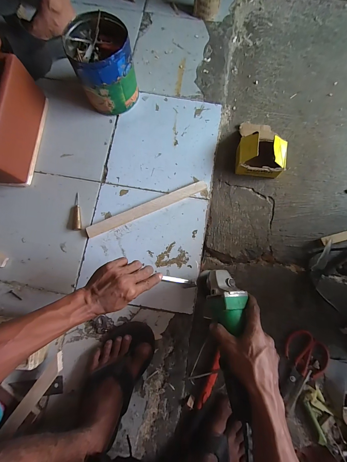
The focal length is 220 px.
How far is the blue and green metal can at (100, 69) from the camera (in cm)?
56.5
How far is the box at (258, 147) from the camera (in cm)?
57.8
